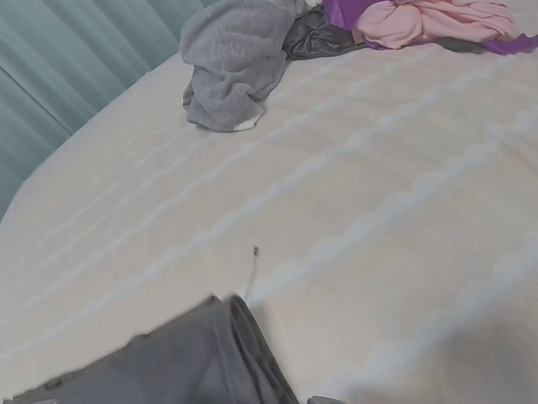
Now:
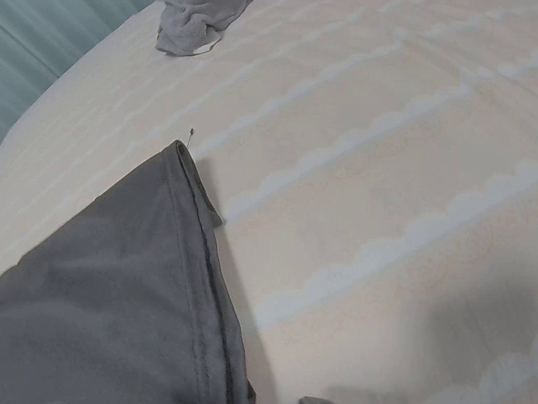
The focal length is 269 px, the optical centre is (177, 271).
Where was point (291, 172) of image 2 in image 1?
[406, 346]
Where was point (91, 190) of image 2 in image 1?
[120, 306]
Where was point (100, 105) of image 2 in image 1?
[121, 181]
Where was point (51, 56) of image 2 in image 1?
[65, 112]
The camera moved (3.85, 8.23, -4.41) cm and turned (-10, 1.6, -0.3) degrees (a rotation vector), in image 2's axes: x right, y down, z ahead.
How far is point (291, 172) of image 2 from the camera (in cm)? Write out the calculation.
Same point in image 1: (406, 346)
Lens distortion: too large to triangulate
Depth ≈ 16.1 cm
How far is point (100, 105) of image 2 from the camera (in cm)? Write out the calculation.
Same point in image 1: (121, 181)
Lens distortion: too large to triangulate
Depth ≈ 42.6 cm
